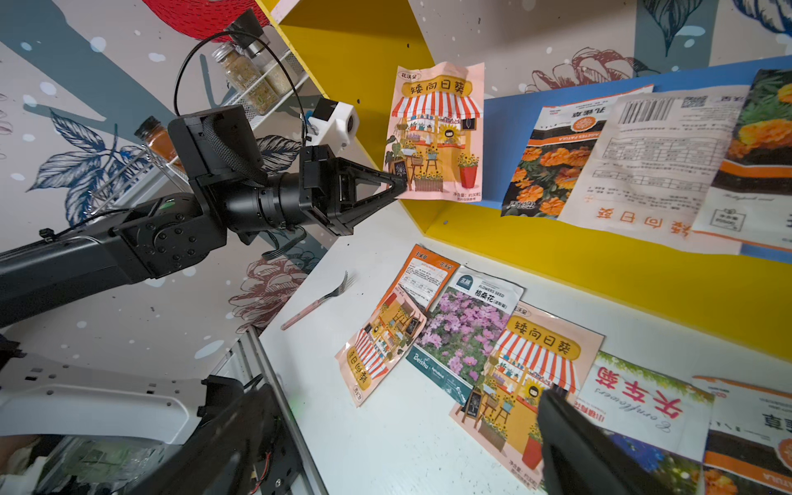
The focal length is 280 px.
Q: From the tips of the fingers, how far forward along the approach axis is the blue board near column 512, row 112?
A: 0.387m
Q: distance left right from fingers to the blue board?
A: 0.167m to the right
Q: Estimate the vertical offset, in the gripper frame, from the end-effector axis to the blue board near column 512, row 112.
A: 0.067m up
